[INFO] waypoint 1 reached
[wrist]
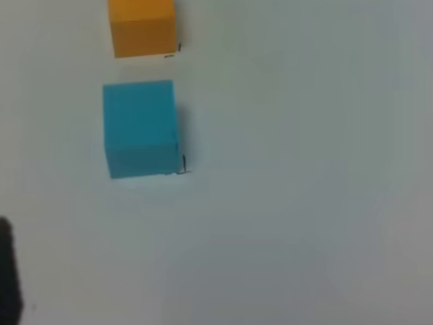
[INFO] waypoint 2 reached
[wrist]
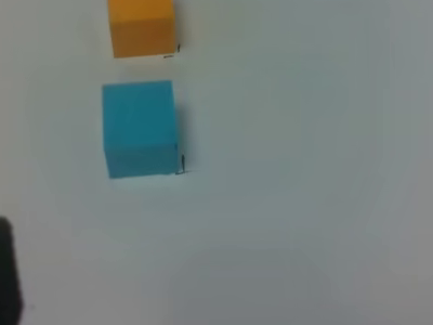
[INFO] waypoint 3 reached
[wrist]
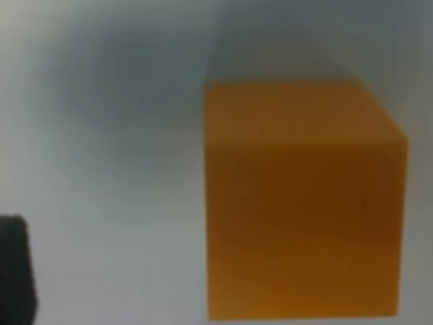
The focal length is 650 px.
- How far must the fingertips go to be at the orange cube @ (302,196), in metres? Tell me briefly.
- Something like 0.018 metres.
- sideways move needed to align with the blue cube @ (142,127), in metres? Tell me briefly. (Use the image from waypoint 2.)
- 0.040 metres left or so.
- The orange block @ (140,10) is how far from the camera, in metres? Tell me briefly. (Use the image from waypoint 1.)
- The depth is 0.397 metres.
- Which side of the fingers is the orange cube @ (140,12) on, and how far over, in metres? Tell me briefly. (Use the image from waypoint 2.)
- Approximately 0.045 metres left.
